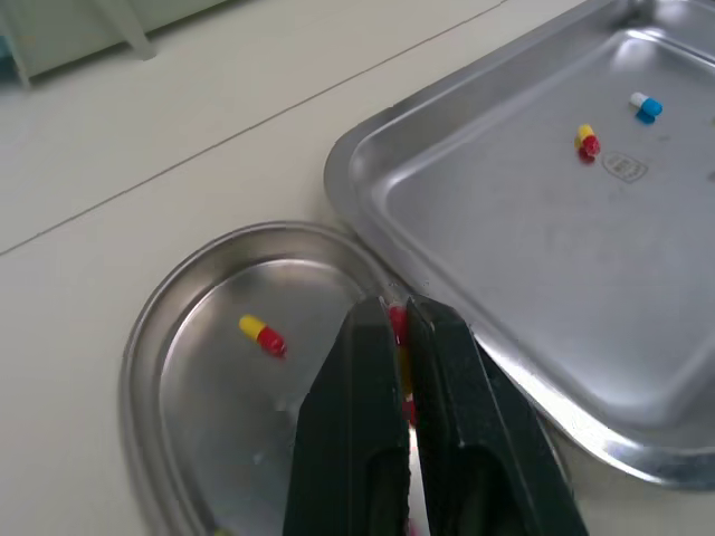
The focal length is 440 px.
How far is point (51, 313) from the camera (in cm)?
20.4
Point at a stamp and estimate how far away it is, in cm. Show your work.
Location: (625, 168)
Opposite edges: (601, 158), (642, 175)
Apparent span = √((642 − 601)² + (175 − 158)²) = 44 px
Real span ≈ 2.3 cm
Distance = focal length × real span ÷ apparent span = 440 × 2.3 ÷ 44 = 23.0 cm
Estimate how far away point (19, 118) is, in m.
0.29
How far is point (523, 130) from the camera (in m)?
0.27
